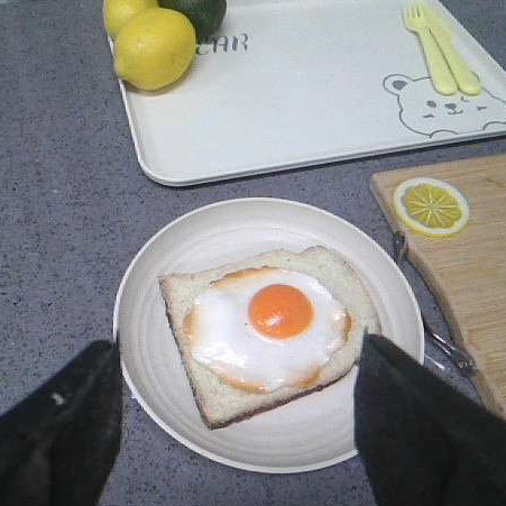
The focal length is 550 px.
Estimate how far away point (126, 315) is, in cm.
35.6
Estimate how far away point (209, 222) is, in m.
0.41
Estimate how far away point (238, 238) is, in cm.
41.4
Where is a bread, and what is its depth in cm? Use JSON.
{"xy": [224, 404], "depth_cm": 32.5}
